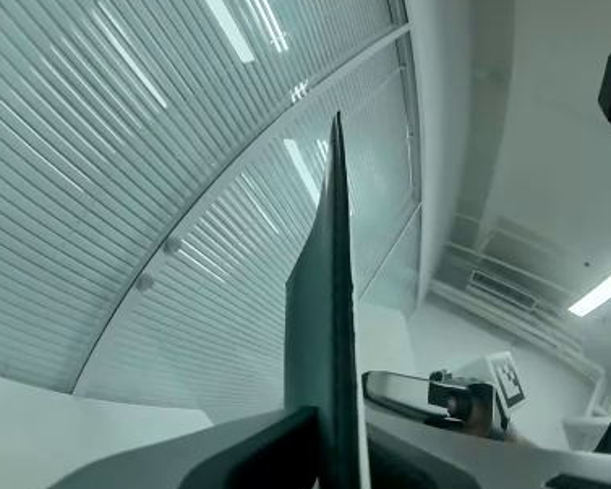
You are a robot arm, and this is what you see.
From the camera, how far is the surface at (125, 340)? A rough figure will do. 53 cm.
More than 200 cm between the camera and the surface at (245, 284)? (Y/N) N.
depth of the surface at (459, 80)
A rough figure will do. 162 cm.
